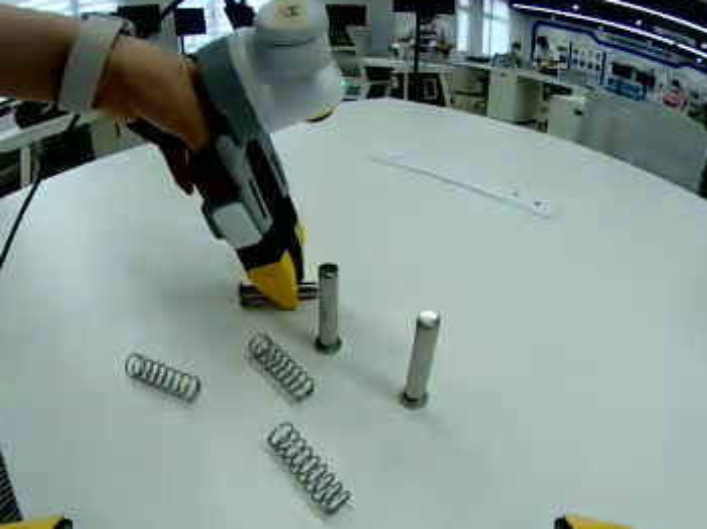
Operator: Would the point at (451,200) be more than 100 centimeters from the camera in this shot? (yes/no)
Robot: No.
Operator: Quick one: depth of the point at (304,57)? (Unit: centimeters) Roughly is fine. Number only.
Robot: 20
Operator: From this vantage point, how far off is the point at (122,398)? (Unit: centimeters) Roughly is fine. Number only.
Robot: 22
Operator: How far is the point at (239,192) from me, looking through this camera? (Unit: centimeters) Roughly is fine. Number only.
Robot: 23
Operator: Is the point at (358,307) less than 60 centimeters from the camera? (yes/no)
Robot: Yes.
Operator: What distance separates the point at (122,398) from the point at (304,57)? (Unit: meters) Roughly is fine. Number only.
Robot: 0.22
